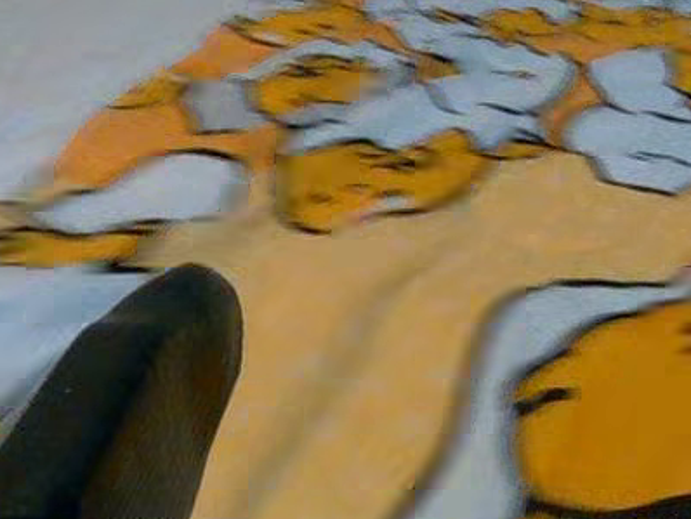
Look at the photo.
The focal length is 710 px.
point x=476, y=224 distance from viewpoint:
36.8 centimetres
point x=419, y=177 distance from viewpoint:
41.7 centimetres
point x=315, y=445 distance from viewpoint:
24.9 centimetres
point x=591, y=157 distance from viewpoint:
43.2 centimetres
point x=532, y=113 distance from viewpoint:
49.4 centimetres
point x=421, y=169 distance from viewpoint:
42.6 centimetres
